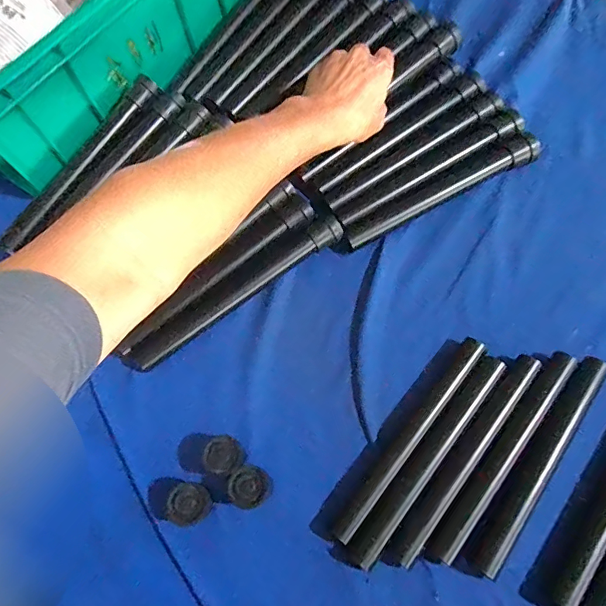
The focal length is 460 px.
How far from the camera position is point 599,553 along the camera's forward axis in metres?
0.361

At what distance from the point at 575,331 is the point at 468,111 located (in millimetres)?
281

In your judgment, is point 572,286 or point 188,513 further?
point 572,286

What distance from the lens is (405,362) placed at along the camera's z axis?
456 mm

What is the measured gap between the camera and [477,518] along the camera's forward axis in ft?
1.246

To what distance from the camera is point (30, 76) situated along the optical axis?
1.497ft

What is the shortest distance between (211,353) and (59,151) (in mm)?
292

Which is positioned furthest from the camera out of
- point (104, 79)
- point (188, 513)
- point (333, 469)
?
point (104, 79)

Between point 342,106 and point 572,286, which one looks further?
point 572,286

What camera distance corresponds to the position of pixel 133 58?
0.546m

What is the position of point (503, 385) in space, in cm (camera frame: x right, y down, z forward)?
(18.9, 7.8, 42.2)

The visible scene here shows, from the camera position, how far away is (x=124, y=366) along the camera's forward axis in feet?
1.514

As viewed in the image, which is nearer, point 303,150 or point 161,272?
point 161,272

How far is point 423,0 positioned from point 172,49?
1.135 feet

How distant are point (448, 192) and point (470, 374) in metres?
0.208

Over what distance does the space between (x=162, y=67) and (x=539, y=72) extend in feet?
1.555

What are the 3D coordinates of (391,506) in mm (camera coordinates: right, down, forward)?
(76, 176, 391)

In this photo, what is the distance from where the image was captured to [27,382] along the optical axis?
231 mm

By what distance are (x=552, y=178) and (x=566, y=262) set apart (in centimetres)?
10.3

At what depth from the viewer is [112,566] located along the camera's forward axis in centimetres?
39.8

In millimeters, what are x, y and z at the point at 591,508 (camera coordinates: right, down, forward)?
(249, 177, 382)

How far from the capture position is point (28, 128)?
487 millimetres

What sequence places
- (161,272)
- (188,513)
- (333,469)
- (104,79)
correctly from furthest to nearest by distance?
(104,79) → (333,469) → (188,513) → (161,272)
